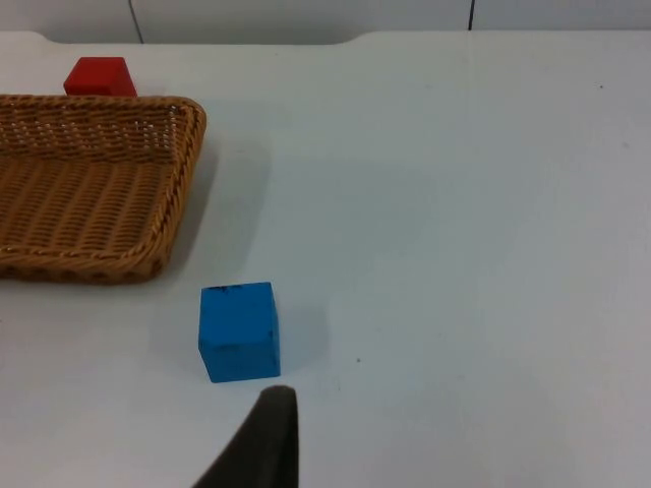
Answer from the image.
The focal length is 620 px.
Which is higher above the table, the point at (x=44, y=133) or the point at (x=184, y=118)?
The point at (x=184, y=118).
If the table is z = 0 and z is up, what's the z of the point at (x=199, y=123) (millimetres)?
Around 63 mm.
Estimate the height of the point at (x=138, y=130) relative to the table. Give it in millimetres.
Around 41 mm.
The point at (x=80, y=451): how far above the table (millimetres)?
Around 0 mm.
